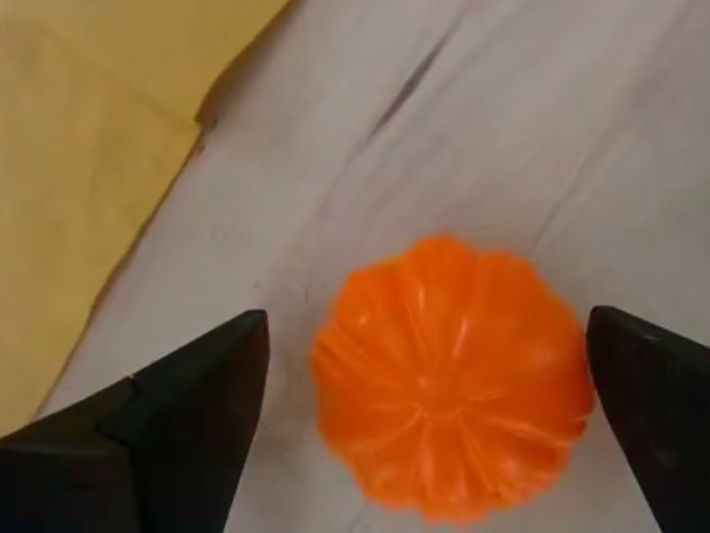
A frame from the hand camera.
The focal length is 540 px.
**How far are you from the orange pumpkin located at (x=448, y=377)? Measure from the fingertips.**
0.022m

